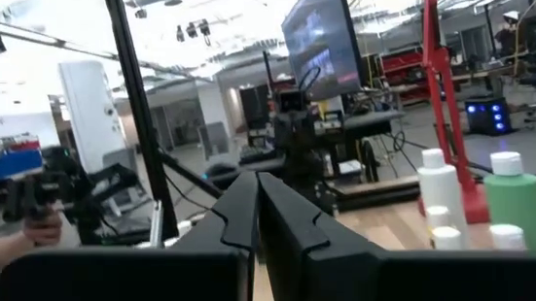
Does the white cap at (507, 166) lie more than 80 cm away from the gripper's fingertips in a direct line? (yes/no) No
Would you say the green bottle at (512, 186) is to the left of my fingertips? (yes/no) No
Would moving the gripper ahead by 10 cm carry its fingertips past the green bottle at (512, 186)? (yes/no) No
